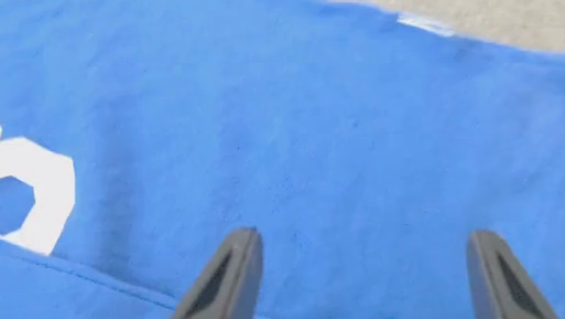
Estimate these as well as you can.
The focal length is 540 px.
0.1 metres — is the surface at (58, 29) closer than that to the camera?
no
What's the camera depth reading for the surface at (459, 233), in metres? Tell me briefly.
0.187 metres or so.
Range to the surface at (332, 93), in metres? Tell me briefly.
Around 0.225 metres.
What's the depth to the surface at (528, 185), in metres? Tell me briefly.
0.191 metres or so.
